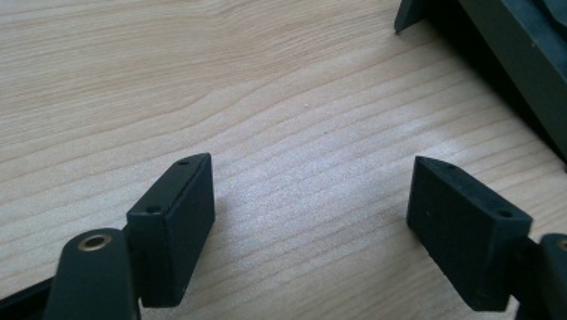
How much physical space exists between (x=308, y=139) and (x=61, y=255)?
3.43 inches

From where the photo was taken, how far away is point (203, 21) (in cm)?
15.5

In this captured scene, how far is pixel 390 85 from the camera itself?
0.139 m

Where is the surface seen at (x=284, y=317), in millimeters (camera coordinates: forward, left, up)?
(95, 0, -47)

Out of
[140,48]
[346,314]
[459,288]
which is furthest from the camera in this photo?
[140,48]

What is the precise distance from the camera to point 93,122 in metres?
0.126

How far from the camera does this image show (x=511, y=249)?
62mm

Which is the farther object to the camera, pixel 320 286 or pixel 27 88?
pixel 27 88

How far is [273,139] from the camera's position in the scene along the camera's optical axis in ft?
0.410

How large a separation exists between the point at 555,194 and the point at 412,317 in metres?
0.071

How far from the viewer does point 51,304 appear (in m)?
0.049

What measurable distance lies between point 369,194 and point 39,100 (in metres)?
0.136

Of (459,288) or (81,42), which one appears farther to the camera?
(81,42)

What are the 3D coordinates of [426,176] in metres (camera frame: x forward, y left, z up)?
(0.083, -0.037, -0.004)

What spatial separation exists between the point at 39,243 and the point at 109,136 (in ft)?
0.141

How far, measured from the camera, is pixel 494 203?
0.220ft

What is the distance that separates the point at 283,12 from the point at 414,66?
0.224 feet

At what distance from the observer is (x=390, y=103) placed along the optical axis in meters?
0.134

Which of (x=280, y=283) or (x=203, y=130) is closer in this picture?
(x=280, y=283)

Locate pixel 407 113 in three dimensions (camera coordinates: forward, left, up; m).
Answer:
(0.132, -0.050, 0.019)

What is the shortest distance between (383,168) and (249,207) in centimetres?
5.1

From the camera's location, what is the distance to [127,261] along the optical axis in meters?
0.059

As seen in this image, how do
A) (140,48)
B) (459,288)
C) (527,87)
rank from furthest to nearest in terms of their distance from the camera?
(140,48) > (527,87) > (459,288)
